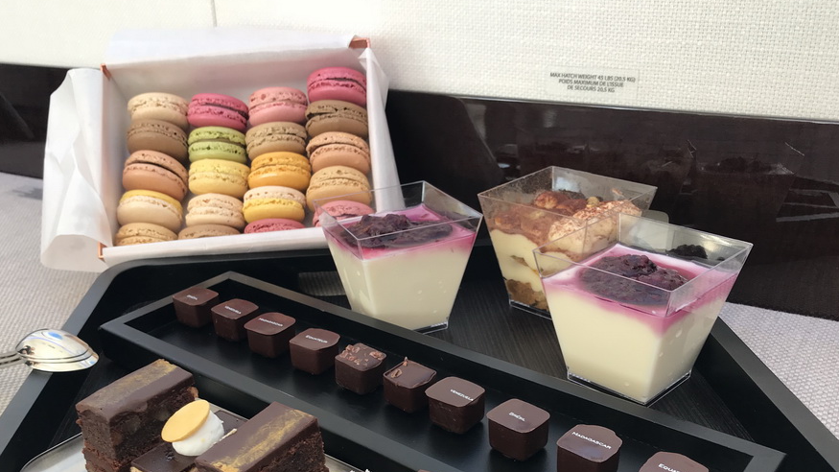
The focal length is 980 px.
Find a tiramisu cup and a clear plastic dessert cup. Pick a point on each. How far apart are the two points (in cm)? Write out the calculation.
Tiramisu cup: pixel (549, 221), depth ≈ 48.5 cm
Clear plastic dessert cup: pixel (636, 301), depth ≈ 40.8 cm
Difference across the image ≈ 4.9 cm
Depth difference = 48.5 - 40.8 = 7.7 cm
Distance = √(difference across the image² + depth difference²) = √(4.9² + 7.7²) = 9.1 cm
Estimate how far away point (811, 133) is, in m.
0.482
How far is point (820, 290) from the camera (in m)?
0.515
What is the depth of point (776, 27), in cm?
48.0
